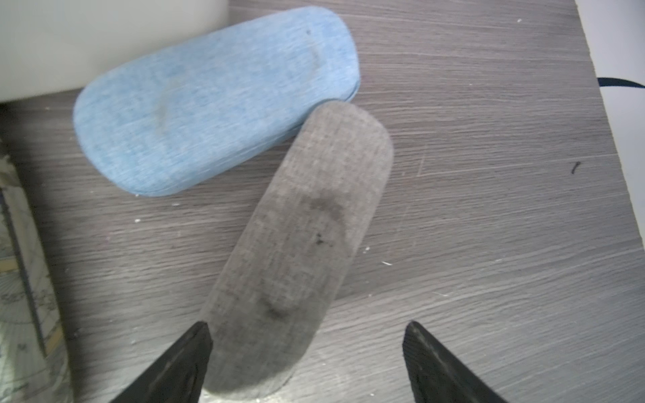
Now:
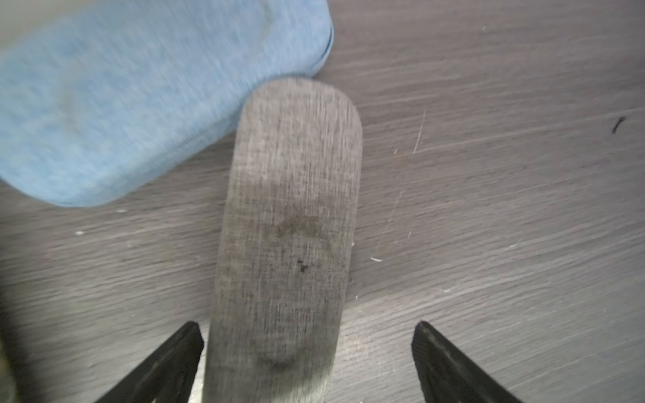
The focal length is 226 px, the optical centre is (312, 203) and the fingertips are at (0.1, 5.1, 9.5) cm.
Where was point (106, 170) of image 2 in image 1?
[180, 166]
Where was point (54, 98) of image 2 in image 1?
[152, 106]
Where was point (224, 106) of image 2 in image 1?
[277, 125]
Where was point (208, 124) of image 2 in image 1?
[262, 138]
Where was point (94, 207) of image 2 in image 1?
[155, 199]
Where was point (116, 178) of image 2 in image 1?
[185, 174]
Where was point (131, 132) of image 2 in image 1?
[205, 138]
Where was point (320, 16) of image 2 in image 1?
[353, 65]
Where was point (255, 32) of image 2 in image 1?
[306, 72]
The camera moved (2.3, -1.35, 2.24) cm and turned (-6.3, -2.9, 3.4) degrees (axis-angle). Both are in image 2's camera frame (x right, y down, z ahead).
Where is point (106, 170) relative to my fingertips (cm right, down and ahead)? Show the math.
Match in image 1: (180, 166)
Lens distortion: small
Corrected for the turn = (180, 166) rotated by (6.3, 2.9, -3.4) degrees = (190, 149)
Parallax in x = 190 - 106 = 84 px
Pixels from centre = 190 - 312 = -122 px
Depth = (focal length * move right - pixels from centre * move ahead) / parallax = (226 * 2.3 - (-122) * 2.24) / 84 = (519.8 - (-273.28)) / 84 = 793.08 / 84 = 9.4 cm
Right of the camera = (x - centre x) * depth / focal length = (106 - 312) * 9.4 / 226 = -8.6 cm
Down from the camera = (y - centre y) * depth / focal length = (170 - 203) * 9.4 / 226 = -1.4 cm
Offset = (right, down, depth) - fingertips = (-8.6, -1.4, 9.4) - (0.1, 5.1, 9.5) = (-8.7, -6.5, -0.1) cm
Would closing now pinch that exact spot? no
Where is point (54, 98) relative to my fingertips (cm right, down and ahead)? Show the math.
Match in image 1: (152, 106)
Lens distortion: small
Corrected for the turn = (152, 106) rotated by (6.3, 2.9, -3.4) degrees = (155, 89)
Parallax in x = 155 - 54 = 101 px
Pixels from centre = 155 - 312 = -157 px
Depth = (focal length * move right - pixels from centre * move ahead) / parallax = (226 * 2.3 - (-157) * 2.24) / 101 = (519.8 - (-351.68)) / 101 = 871.48 / 101 = 8.6 cm
Right of the camera ≈ -9.9 cm
Down from the camera ≈ -3.8 cm
Offset = (right, down, depth) - fingertips = (-9.9, -3.8, 8.6) - (0.1, 5.1, 9.5) = (-10.0, -8.9, -0.9) cm
Would closing now pinch that exact spot? no
